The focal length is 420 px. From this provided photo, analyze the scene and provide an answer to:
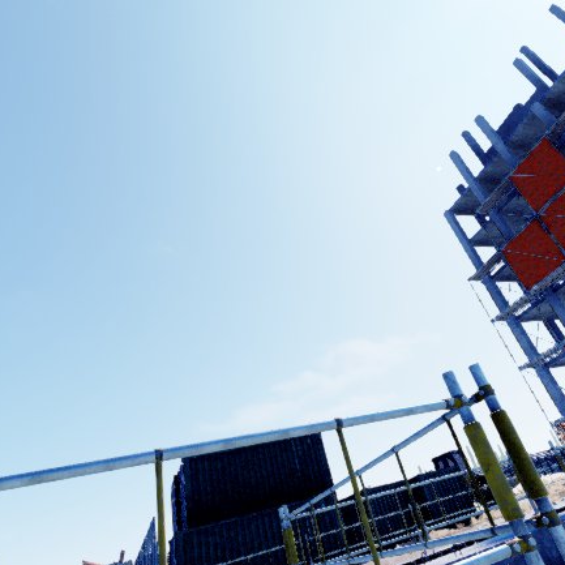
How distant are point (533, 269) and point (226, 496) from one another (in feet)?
82.2

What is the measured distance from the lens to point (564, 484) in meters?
21.3

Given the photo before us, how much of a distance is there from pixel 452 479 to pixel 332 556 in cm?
804

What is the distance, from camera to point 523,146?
33.6 metres

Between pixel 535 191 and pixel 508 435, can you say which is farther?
pixel 535 191

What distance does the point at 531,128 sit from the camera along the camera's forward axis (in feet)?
105

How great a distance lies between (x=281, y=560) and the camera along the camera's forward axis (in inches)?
608

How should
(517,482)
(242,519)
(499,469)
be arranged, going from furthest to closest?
(517,482) > (242,519) > (499,469)

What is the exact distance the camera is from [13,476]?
120cm

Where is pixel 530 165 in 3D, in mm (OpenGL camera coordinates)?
(17976, 8610, -28617)

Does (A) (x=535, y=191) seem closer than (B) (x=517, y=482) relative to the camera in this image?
No

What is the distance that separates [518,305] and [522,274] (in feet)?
9.19

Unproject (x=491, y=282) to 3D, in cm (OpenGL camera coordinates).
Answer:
(1793, 19, -3487)

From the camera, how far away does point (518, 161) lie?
32.1 metres

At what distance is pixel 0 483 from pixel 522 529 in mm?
1659

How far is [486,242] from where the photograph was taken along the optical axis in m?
37.5

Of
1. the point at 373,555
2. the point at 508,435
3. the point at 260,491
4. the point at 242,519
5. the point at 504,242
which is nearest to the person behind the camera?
the point at 373,555

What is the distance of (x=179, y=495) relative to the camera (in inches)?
755

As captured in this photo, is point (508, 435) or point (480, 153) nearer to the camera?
point (508, 435)

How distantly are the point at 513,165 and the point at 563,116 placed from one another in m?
6.12

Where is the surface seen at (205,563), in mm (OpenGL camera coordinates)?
(-2484, -9183, -14858)

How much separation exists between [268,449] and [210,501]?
300cm

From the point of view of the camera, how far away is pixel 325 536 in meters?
16.2
